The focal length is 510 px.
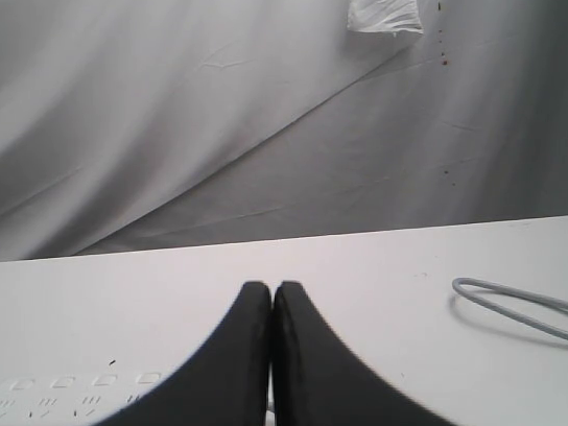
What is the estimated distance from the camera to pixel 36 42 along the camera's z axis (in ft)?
3.717

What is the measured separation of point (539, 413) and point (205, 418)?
1.271 ft

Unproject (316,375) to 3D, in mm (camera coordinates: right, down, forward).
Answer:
(5, 24, 77)

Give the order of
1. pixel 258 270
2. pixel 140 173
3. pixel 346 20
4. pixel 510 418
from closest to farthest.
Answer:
pixel 510 418, pixel 258 270, pixel 346 20, pixel 140 173

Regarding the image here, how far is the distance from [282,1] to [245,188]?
16.83 inches

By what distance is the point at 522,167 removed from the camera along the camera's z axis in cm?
114.7

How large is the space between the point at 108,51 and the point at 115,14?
0.270ft

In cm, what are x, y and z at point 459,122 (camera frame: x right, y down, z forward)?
(37.9, -19.5, 112.7)

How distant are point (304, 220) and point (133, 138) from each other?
1.487 feet

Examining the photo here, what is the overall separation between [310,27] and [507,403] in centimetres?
87.6

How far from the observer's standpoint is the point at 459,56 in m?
1.078

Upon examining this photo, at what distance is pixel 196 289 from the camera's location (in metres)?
0.639

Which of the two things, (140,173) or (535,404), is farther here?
(140,173)

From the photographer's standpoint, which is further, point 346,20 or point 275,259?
point 346,20

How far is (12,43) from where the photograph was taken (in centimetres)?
113.9

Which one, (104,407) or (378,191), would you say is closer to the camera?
(104,407)

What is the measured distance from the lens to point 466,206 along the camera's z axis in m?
1.194

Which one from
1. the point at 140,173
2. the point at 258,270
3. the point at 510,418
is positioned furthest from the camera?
the point at 140,173

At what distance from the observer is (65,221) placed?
50.81 inches

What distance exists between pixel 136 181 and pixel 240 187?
0.853 ft

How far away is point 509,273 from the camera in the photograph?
1.822 ft

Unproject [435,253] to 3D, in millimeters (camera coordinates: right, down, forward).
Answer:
(180, 47, 621)

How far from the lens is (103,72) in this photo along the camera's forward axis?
1.148 meters
